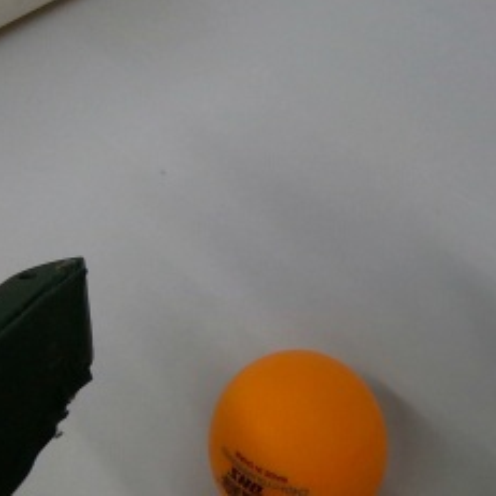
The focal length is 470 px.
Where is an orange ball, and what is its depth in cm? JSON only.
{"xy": [299, 424], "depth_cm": 9.5}
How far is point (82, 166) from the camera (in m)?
0.183
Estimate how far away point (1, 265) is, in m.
0.161
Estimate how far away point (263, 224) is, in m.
0.164
